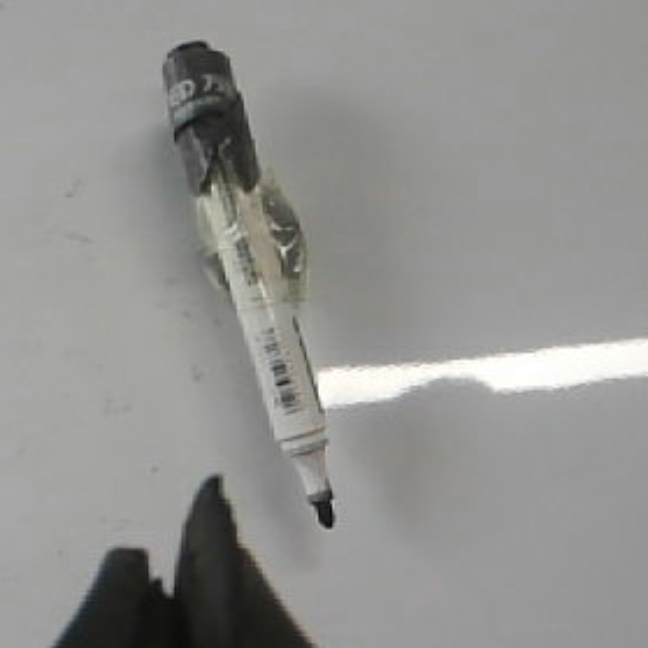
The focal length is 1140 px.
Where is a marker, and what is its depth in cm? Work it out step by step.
Position in the image: (245, 217)
Edge pixels: (201, 44), (325, 525)
Apparent span = sqrt((325 - 201)**2 + (525 - 44)**2) = 497 px
Actual span ~ 13.6 cm
Depth = focal length * actual span / apparent span = 1140 * 13.6 / 497 = 31.2 cm
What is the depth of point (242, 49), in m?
0.340
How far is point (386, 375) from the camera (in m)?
0.330
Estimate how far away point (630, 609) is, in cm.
32.1
